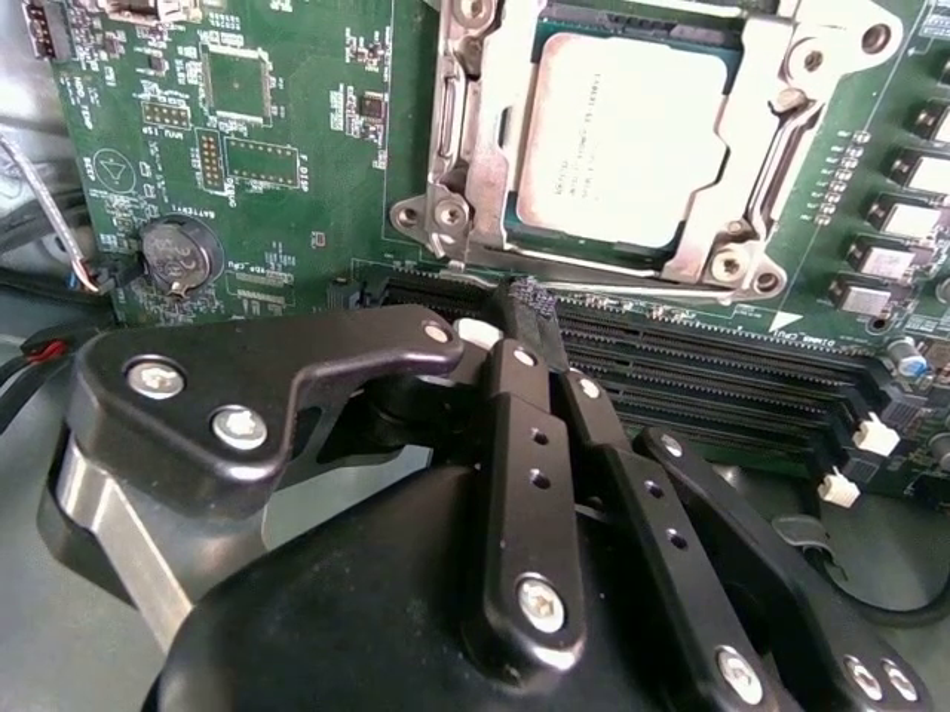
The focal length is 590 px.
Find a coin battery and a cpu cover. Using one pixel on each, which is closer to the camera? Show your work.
Coin battery: at (175, 252), depth ≈ 16.7 cm
Cpu cover: at (472, 134), depth ≈ 13.6 cm
Depths: 13.6 < 16.7
Closer to the camera: cpu cover
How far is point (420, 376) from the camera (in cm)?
10.9
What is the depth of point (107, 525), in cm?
7.2
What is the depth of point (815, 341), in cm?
15.7
